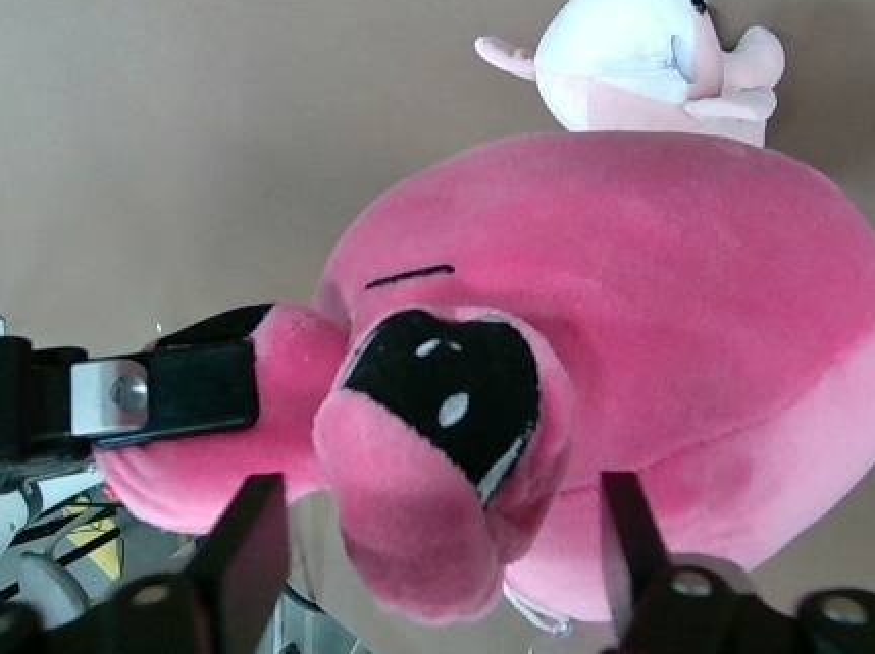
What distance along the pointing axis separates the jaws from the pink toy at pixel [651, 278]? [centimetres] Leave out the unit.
3.2
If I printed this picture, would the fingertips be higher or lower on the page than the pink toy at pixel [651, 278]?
lower
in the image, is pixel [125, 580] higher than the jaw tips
no
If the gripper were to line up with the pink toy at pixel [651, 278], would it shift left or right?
right
